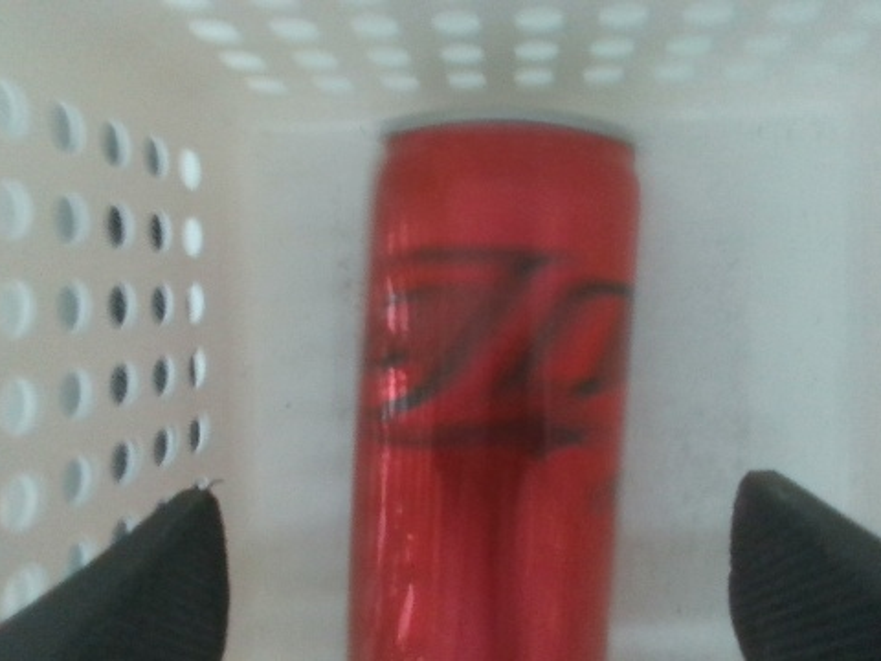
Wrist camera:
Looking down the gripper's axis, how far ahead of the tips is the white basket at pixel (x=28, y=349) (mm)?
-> 26 millimetres
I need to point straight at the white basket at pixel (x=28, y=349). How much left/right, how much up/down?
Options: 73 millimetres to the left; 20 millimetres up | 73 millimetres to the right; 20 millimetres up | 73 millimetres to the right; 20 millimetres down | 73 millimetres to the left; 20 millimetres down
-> 73 millimetres to the left; 20 millimetres up
